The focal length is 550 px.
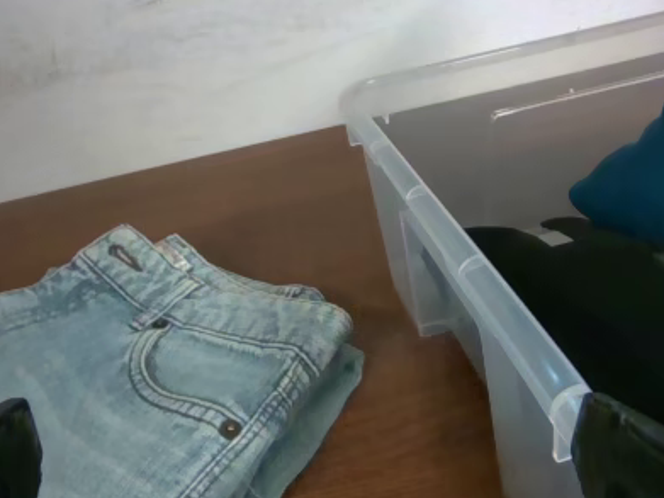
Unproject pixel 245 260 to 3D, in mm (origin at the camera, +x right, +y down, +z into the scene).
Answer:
(-70, 9, 441)

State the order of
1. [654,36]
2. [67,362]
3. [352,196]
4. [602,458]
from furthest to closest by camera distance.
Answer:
[352,196], [654,36], [67,362], [602,458]

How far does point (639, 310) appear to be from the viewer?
24.5 cm

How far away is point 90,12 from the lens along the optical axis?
524 mm

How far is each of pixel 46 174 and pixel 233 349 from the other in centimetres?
42.5

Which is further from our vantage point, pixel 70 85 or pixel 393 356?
pixel 70 85

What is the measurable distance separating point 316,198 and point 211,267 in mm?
156

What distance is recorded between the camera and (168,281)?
0.359 meters

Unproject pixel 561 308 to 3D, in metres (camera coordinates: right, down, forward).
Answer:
(0.105, 0.027, 0.258)

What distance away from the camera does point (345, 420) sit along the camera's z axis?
30.2 centimetres

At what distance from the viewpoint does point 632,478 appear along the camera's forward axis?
0.082m

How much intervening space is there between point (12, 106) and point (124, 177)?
5.23 inches

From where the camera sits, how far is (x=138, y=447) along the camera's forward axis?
244 mm

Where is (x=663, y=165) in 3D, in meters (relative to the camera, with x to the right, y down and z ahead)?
(0.192, -0.049, 0.324)

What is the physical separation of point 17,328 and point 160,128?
1.093ft

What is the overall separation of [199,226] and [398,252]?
22.3 cm

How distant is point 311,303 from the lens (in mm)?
310

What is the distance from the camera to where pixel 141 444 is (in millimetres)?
245

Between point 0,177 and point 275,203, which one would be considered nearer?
point 275,203

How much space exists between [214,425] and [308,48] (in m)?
0.449

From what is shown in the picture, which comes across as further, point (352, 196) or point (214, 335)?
point (352, 196)

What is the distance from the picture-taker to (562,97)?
14.21 inches

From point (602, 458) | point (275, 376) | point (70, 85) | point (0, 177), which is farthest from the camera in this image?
point (0, 177)
